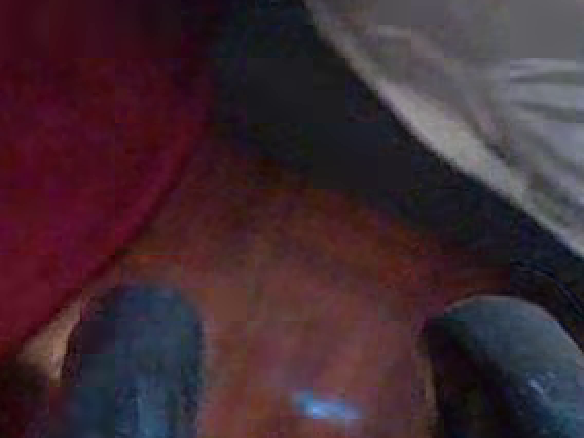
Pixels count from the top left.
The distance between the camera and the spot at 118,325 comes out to 3 in.
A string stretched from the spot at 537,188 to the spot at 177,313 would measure 14 in.
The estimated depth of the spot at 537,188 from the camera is 16 in.
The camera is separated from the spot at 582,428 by 3 in.
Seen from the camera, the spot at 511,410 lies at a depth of 3 in.
